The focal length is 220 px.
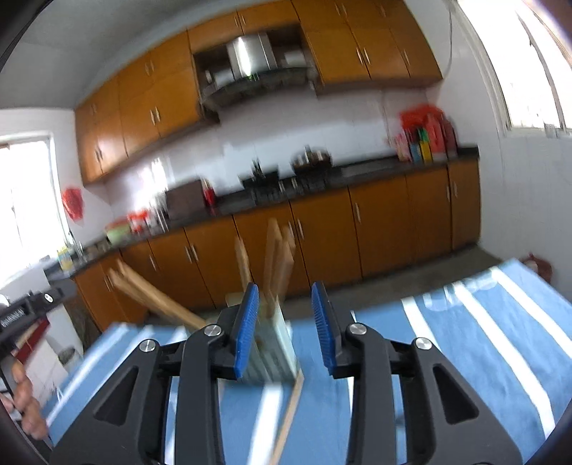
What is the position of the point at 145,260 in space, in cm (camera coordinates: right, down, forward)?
(-115.6, 23.0, 155.3)

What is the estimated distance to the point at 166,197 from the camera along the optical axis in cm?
192.4

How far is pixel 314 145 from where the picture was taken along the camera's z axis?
5.896 ft

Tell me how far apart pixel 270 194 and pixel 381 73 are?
4.251 feet

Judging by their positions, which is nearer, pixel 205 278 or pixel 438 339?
pixel 438 339

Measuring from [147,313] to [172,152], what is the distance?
157.4 cm

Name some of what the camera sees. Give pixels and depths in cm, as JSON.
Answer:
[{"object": "holder", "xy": [275, 352], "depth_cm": 27.2}, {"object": "chopstick", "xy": [290, 415], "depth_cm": 23.5}]

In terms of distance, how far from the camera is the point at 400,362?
0.06m

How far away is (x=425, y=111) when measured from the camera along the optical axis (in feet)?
4.71

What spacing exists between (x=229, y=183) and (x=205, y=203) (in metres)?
0.28

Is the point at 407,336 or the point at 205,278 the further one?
the point at 205,278

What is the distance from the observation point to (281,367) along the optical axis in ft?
0.94

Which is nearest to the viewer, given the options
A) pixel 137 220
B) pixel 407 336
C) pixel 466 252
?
pixel 407 336

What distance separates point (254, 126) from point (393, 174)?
122.6 cm

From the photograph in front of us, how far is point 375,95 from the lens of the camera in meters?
1.62

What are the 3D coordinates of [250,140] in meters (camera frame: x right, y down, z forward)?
(-0.313, -0.809, 1.811)

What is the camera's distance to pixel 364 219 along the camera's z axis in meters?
1.38

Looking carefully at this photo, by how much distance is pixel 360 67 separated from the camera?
124.6cm
